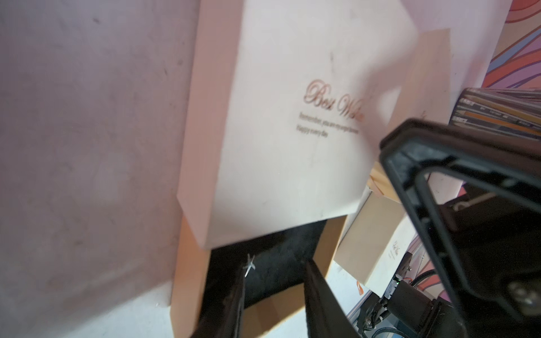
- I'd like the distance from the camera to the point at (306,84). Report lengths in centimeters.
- Seen from the camera, the point at (306,84) lies at a depth of 6.2 cm.
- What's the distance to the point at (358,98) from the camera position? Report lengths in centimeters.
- The distance from the camera to the point at (358,98) comes out to 7.9 cm.
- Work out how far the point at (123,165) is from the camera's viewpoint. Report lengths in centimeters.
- Measured from the camera, the point at (123,165) is 6.8 cm away.
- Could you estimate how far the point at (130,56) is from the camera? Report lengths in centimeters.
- The point at (130,56) sits 6.0 cm from the camera.
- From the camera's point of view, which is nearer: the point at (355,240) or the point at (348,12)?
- Measured from the camera, the closer of the point at (355,240) and the point at (348,12) is the point at (348,12).
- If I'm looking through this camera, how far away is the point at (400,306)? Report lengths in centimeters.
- Along the camera's viewing axis, the point at (400,306) is 34.9 cm out.
